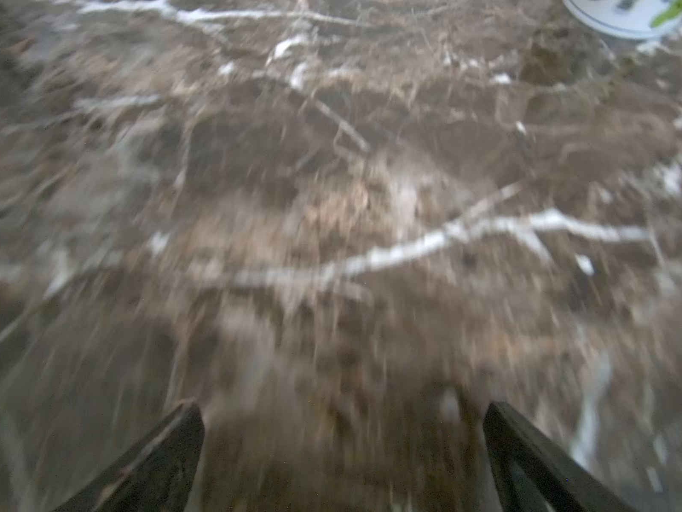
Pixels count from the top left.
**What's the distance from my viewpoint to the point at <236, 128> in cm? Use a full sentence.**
The photo places the point at <236, 128> at a depth of 15.4 centimetres.

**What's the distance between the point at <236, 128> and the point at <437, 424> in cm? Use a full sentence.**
The distance of the point at <236, 128> from the point at <437, 424> is about 15.9 centimetres.

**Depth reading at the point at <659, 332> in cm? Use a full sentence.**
Looking through the camera, the point at <659, 332> is about 11.2 centimetres away.

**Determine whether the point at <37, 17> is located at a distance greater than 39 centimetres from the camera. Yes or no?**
No.

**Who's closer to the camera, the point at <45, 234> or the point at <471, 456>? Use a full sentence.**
Of the point at <45, 234> and the point at <471, 456>, the camera is closer to the point at <471, 456>.

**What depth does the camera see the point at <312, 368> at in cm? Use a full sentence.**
From where the picture was taken, the point at <312, 368> is about 11.1 centimetres away.

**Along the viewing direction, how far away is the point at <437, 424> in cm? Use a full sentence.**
By my estimate, the point at <437, 424> is 10.3 centimetres from the camera.

